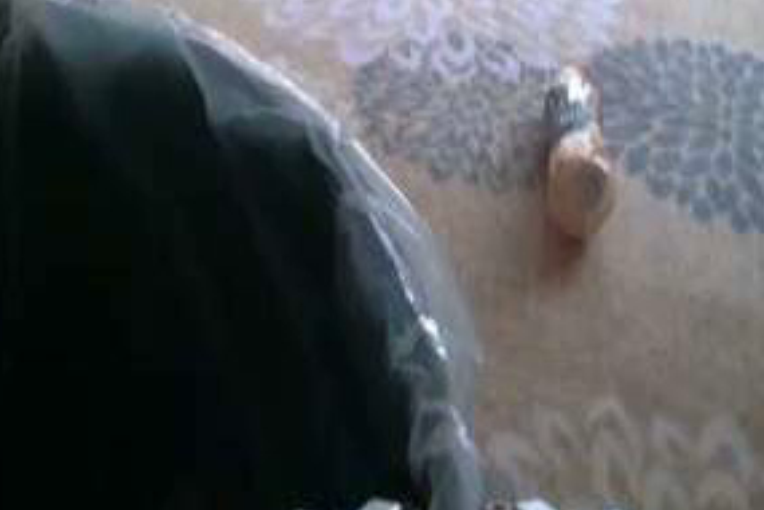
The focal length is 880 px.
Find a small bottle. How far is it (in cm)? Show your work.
Location: (583, 170)
Opposite edges: (577, 68), (582, 239)
Apparent size = sqrt((582 - 577)**2 + (239 - 68)**2) = 171 px
Physical size ~ 18.0 cm
Distance = focal length * physical size / apparent size = 880 * 18.0 / 171 = 92.6 cm
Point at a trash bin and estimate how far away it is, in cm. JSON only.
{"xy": [100, 304], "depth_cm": 21.2}
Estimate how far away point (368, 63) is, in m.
1.064
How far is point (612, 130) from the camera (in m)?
1.008
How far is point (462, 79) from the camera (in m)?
1.057
